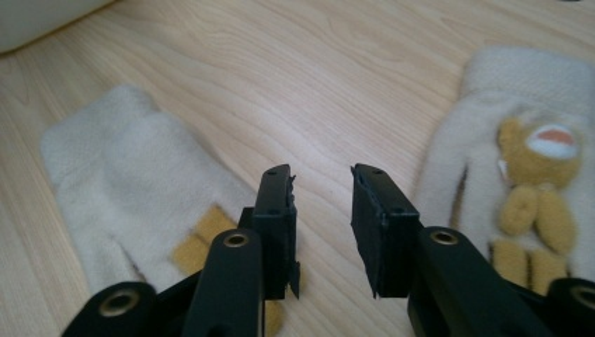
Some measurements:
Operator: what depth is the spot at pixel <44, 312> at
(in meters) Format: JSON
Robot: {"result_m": 0.163}
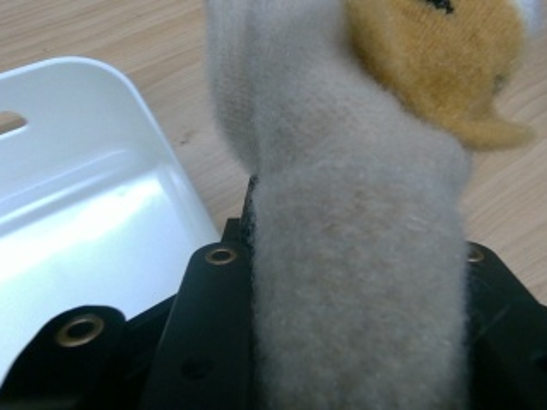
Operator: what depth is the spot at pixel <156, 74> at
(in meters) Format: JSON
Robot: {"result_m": 0.301}
